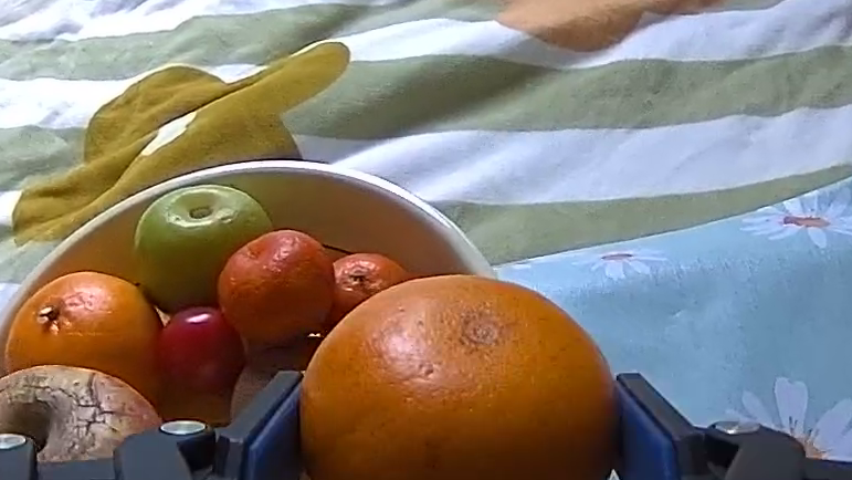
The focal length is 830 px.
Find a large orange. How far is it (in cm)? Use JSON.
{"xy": [456, 409], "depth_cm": 11.2}
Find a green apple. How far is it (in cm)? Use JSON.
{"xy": [187, 235], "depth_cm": 27.3}
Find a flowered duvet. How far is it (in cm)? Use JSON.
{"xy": [586, 4], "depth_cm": 70.0}
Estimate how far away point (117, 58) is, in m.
0.76
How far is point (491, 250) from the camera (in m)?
0.55
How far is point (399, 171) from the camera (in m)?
0.60
